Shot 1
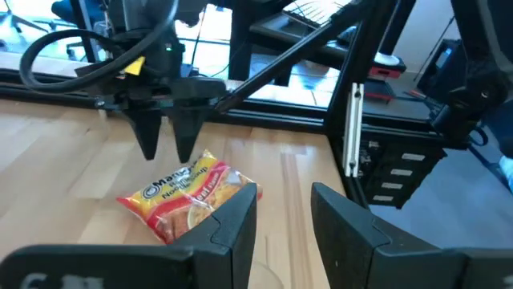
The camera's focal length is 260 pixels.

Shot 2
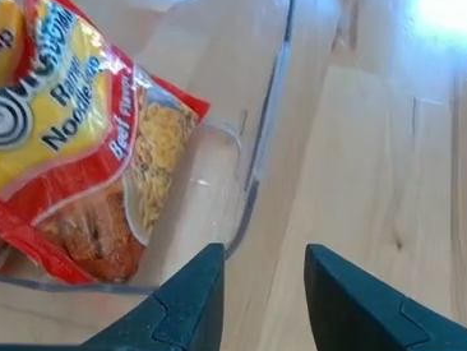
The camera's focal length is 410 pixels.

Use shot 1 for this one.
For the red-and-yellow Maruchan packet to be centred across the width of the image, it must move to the right.
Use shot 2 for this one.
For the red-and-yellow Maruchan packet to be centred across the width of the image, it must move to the right.
